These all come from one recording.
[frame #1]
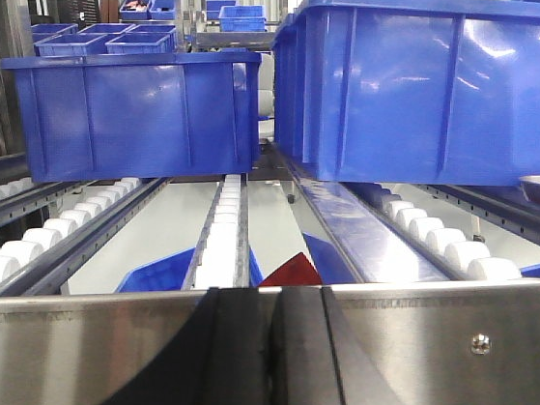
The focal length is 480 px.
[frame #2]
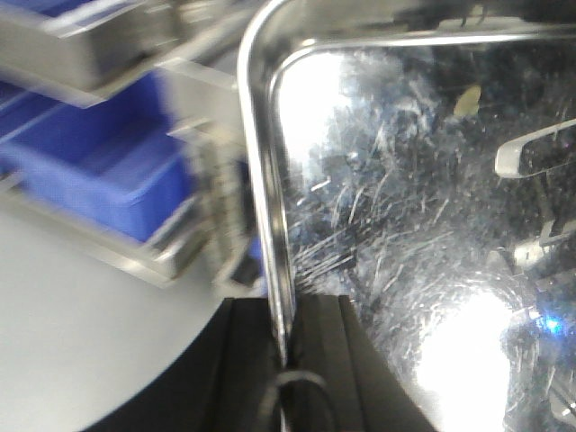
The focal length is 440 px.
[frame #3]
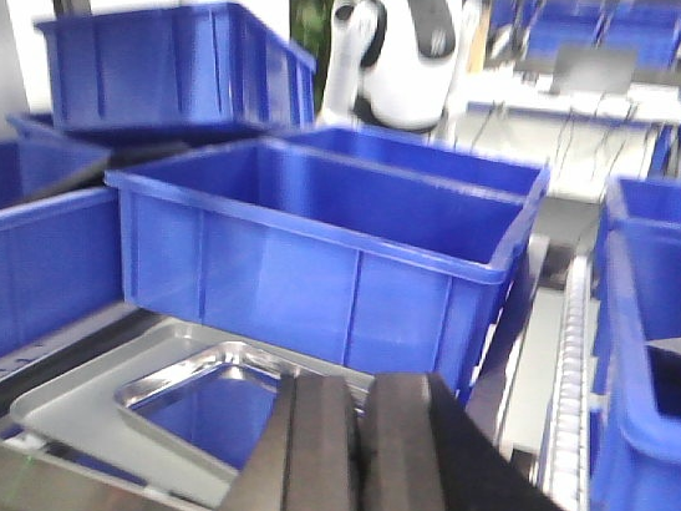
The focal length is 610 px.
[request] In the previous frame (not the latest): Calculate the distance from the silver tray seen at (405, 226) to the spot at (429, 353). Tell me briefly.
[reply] Approximately 2 inches.
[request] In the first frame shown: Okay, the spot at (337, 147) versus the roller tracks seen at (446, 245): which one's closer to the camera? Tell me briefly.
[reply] I'd say the roller tracks seen at (446, 245).
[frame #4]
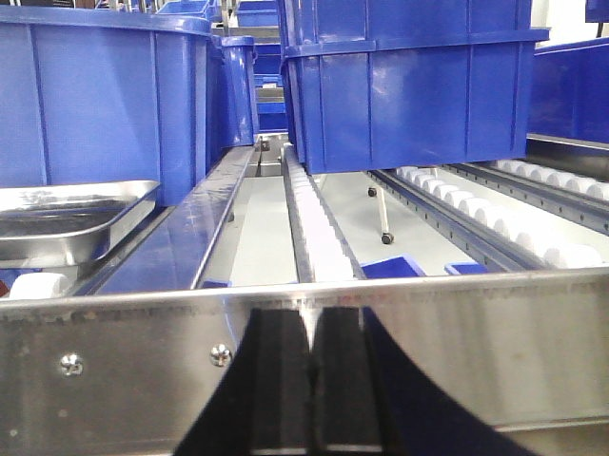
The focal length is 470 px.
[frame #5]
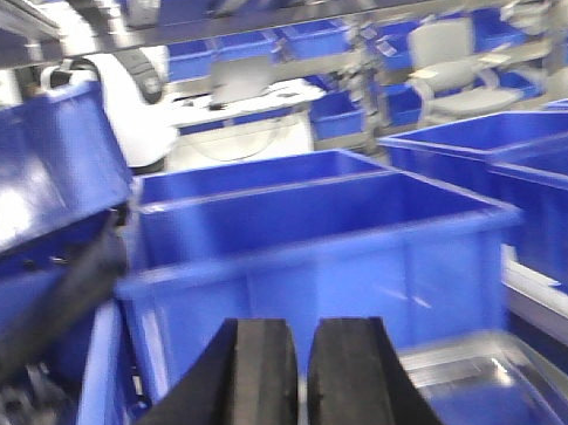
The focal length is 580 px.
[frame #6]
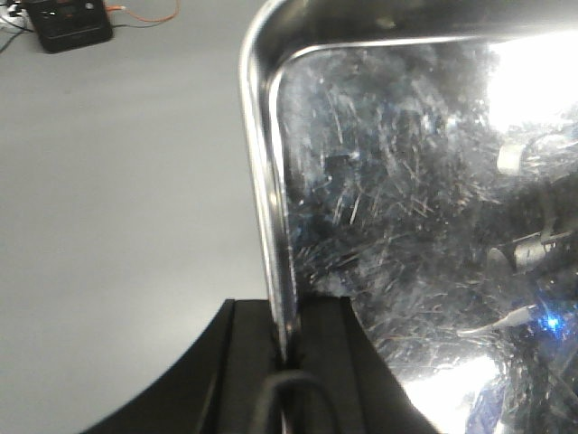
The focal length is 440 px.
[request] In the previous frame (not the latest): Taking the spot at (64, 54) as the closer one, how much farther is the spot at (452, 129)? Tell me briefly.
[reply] Depth difference is 11 inches.
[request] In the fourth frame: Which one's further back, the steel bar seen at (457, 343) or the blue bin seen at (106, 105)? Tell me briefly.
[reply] I'd go with the blue bin.
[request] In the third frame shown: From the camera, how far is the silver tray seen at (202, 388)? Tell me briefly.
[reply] Close to 26 inches.
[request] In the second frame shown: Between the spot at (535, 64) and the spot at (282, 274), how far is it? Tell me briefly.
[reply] Roughly 5 inches.
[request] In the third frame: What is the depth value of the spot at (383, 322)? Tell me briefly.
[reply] About 26 inches from the camera.
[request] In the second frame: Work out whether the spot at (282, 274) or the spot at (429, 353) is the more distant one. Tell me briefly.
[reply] The spot at (429, 353), by depth.
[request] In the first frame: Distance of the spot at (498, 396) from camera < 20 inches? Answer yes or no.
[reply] yes
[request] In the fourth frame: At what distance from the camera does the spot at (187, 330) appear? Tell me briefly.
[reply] Its depth is about 8 inches.
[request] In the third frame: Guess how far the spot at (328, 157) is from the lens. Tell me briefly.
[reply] Maybe 39 inches.
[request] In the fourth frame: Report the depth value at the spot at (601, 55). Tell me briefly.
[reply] It's about 28 inches away.
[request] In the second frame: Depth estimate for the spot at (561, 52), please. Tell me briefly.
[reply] Estimated at 7 inches.
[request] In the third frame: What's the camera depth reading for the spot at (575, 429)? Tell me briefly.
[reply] The camera is 26 inches from the spot at (575, 429).
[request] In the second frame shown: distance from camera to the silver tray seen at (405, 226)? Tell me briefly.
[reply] I'd say 6 inches.
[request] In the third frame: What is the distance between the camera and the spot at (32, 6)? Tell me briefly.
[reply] 49 inches from the camera.
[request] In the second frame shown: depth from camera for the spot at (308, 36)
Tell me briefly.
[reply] It's about 6 inches away.
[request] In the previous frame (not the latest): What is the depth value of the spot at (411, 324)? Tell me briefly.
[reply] Somewhere near 29 inches.
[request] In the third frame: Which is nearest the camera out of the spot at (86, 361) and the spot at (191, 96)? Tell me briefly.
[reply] The spot at (86, 361) sits closer.
